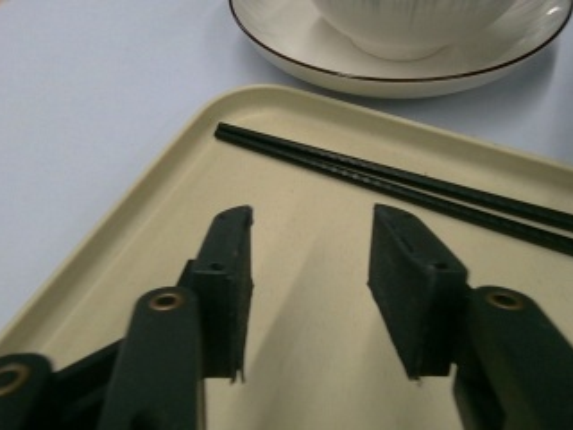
[request] Measure how much further back the point at (154, 230) is relative to the point at (160, 323). Answer in inches. Just the number.
[reply] 3.9
[request] Can you tell how far the point at (17, 171) is from the camera, in inches? Just the number.
[reply] 7.4
[request] camera-to-point at (85, 18) minus camera-to-point at (308, 280), in inches? Just the number.
[reply] 4.5
[request] How far does the point at (92, 233) lie from the point of view of this shot, in inches? Just the number.
[reply] 6.0
[request] how far apart the point at (92, 233) and the point at (17, 171)
Answer in inches. Just the number.
[reply] 2.9
[request] what depth is the point at (79, 368) at
Answer in inches. Just the number.
[reply] 2.5
[request] distance from the point at (79, 368) to the point at (85, 18), in inches? Just the number.
[reply] 10.8
